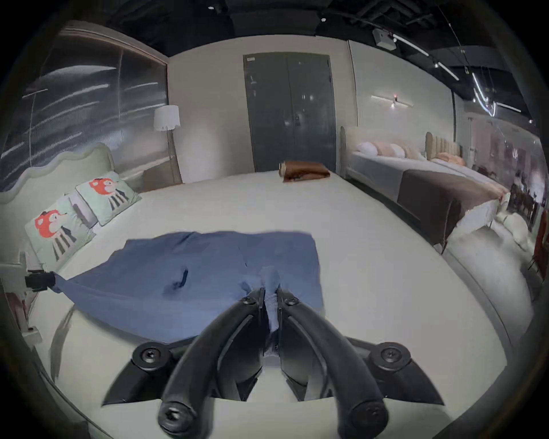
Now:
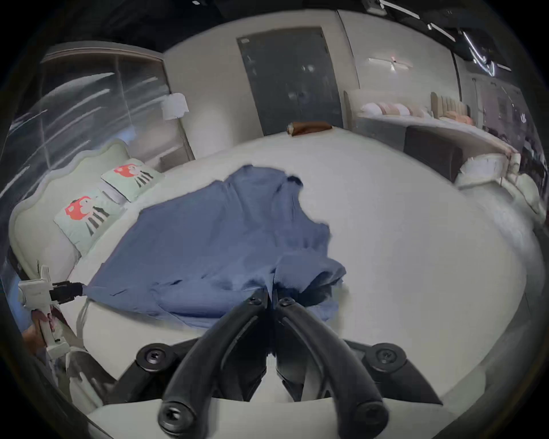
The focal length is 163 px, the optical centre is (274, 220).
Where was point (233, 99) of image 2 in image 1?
[228, 119]
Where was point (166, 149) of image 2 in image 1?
[153, 160]
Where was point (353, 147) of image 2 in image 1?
[353, 214]
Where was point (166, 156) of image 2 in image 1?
[150, 169]
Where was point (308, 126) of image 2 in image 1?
[303, 170]
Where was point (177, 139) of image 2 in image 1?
[166, 152]
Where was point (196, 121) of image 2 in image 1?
[187, 136]
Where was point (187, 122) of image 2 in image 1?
[178, 136]
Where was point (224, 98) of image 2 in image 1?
[219, 117]
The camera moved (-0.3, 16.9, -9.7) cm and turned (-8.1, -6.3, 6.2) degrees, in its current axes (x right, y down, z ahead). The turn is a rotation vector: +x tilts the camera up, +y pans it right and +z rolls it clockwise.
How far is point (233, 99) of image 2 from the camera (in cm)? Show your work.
In image 1: (228, 119)
Lens distortion: too large to triangulate
Depth by eye ≈ 214.6 cm
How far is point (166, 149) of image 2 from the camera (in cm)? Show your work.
In image 1: (153, 160)
Lens distortion: too large to triangulate
Depth by eye ≈ 194.6 cm
